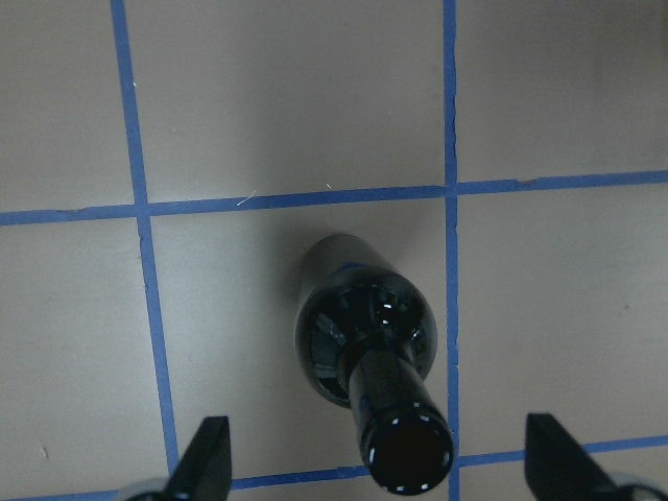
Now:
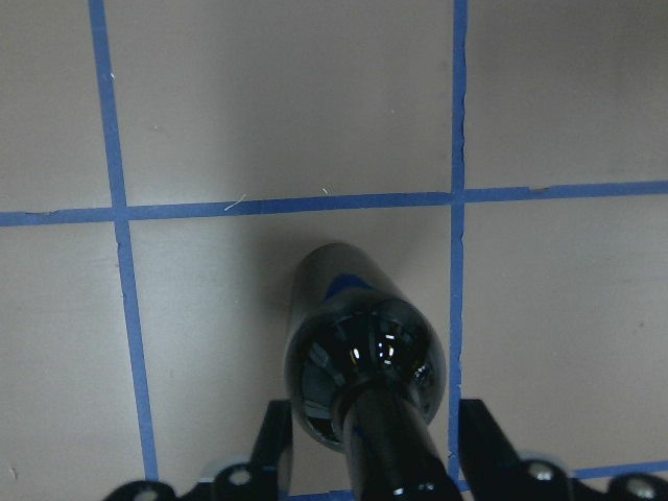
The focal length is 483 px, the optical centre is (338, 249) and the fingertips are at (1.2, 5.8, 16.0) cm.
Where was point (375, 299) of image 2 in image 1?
[374, 273]
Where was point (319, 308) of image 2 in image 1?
[325, 282]
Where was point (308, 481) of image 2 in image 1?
[316, 458]
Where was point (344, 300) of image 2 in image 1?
[347, 274]
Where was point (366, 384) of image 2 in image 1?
[366, 341]
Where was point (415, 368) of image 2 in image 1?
[410, 334]
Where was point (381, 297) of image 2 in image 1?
[380, 273]
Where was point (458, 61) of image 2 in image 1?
[449, 64]
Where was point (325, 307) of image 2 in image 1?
[330, 281]
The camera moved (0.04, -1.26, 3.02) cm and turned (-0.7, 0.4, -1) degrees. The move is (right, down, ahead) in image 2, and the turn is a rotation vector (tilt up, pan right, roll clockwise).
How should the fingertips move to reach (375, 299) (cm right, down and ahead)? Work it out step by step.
Same point in image 1: (374, 273)
Lens distortion: small
Without the rotation = (374, 273) rotated by (0.7, -0.4, 1) degrees = (370, 268)
Shift in y = 268 - 299 = -31 px
Pixels from centre = 268 - 249 = 19 px
Depth = (focal length * move down - pixels from centre * move ahead) / shift = (483 * (-1.26) - 19 * 3.02) / (-31) = (-608.58 - 57.38) / (-31) = -665.96 / (-31) = 21.5 cm
Right of the camera = (x - centre x) * depth / focal length = (375 - 338) * 21.5 / 483 = 1.6 cm
Down from the camera = (y - centre y) * depth / focal length = (299 - 249) * 21.5 / 483 = 2.2 cm
Offset = (right, down, depth) - fingertips = (1.6, 2.2, 21.5) - (1.2, 5.8, 16.0) = (0.4, -3.6, 5.5) cm
Is that point where the fingertips would close? no
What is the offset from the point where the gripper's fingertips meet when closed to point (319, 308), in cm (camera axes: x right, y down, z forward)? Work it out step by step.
Same point in image 1: (325, 282)
Lens distortion: small
Without the rotation = (325, 282) rotated by (0.7, -0.4, 1) degrees = (321, 276)
Shift in y = 276 - 308 = -32 px
Pixels from centre = 276 - 249 = 27 px
Depth = (focal length * move down - pixels from centre * move ahead) / shift = (483 * (-1.26) - 27 * 3.02) / (-32) = (-608.58 - 81.54) / (-32) = -690.12 / (-32) = 21.6 cm
Right of the camera = (x - centre x) * depth / focal length = (319 - 338) * 21.6 / 483 = -0.8 cm
Down from the camera = (y - centre y) * depth / focal length = (308 - 249) * 21.6 / 483 = 2.6 cm
Offset = (right, down, depth) - fingertips = (-0.8, 2.6, 21.6) - (1.2, 5.8, 16.0) = (-2.0, -3.2, 5.6) cm
Is that point where the fingertips would close? no
